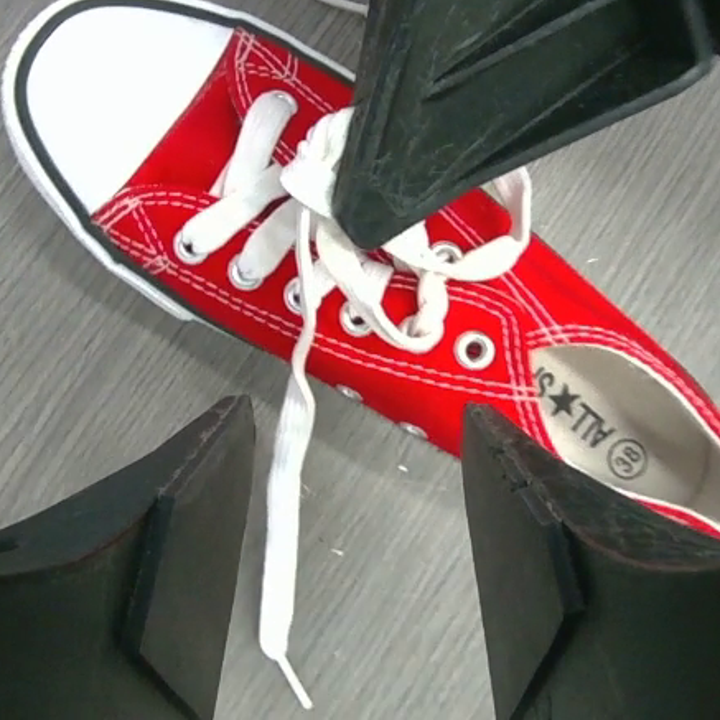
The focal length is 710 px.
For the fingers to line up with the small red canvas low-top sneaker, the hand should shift 48 mm to the left.
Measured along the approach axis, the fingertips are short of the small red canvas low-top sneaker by 86 mm.
